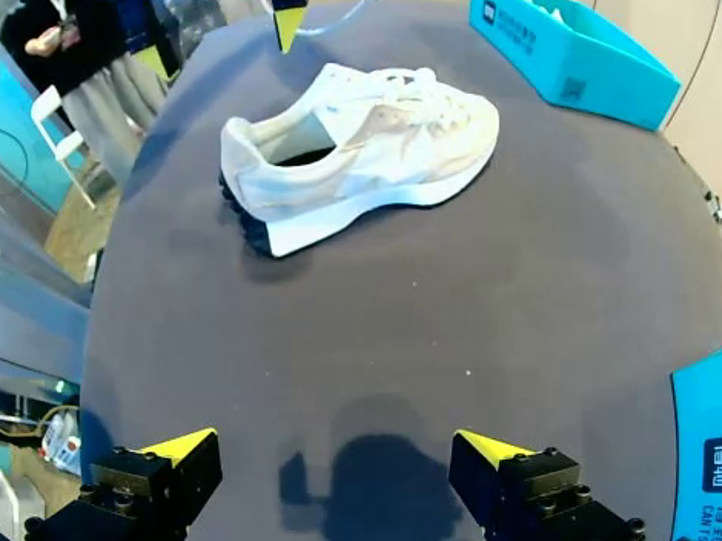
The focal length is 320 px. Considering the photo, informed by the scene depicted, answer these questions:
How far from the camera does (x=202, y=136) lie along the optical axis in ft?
1.311

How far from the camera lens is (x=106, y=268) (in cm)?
31.0

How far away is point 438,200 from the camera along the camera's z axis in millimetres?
299

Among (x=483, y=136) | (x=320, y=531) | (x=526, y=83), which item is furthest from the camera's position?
(x=526, y=83)

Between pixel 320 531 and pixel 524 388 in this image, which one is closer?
pixel 320 531

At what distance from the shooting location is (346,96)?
0.826ft

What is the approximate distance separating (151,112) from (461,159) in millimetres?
1296

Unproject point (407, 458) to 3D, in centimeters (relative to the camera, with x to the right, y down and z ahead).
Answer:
(3.7, 13.7, 20.7)

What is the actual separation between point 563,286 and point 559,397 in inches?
4.03

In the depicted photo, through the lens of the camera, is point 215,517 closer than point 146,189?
Yes

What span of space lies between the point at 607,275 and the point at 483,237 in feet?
0.481

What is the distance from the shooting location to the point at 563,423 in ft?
0.681

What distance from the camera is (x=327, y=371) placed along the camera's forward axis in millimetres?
242

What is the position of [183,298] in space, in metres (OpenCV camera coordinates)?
(-0.172, 0.023, 0.280)

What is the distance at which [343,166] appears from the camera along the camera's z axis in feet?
0.755

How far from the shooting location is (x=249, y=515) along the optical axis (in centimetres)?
18.9

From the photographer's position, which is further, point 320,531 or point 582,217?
point 582,217

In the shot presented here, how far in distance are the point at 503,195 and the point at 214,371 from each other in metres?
0.327

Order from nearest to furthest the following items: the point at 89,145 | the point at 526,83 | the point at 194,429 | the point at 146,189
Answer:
the point at 194,429
the point at 146,189
the point at 526,83
the point at 89,145

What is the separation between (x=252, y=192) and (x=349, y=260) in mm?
103

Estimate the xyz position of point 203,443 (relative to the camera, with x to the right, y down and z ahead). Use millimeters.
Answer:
(-51, 55, 85)

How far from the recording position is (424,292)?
0.267m

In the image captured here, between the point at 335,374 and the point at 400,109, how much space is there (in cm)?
20.6
